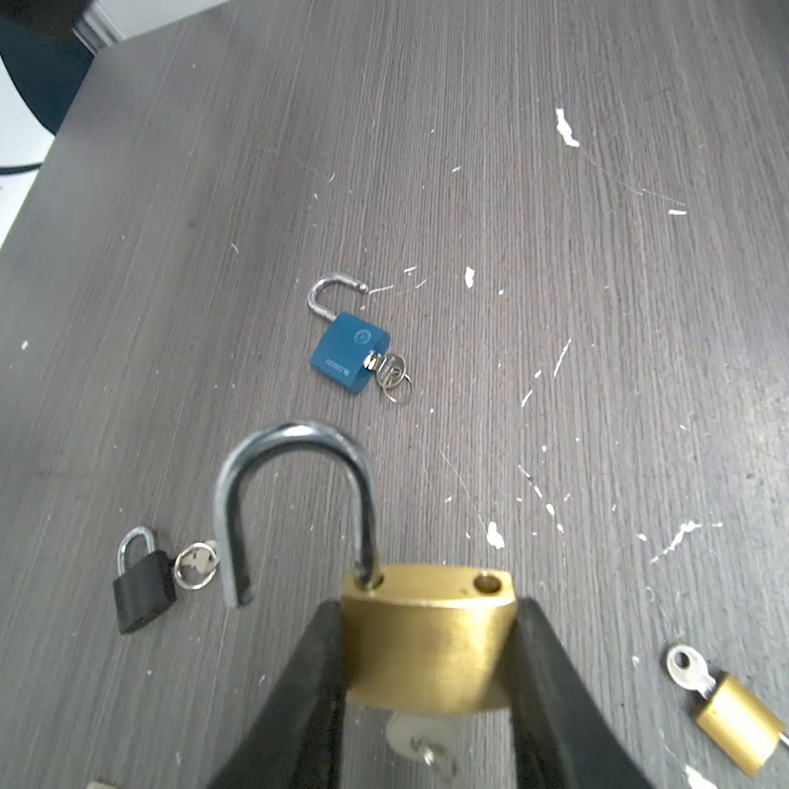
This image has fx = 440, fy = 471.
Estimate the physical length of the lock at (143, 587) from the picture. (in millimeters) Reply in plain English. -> The span of the lock at (143, 587) along its longest direction is 58 mm.
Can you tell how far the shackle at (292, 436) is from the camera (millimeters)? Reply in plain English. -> The shackle at (292, 436) lies at roughly 82 mm from the camera.
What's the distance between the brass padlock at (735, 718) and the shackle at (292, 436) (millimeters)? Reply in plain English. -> Measured in 3D, the distance from the brass padlock at (735, 718) to the shackle at (292, 436) is 181 mm.
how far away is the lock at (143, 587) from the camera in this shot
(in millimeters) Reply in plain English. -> The lock at (143, 587) lies at roughly 243 mm from the camera.
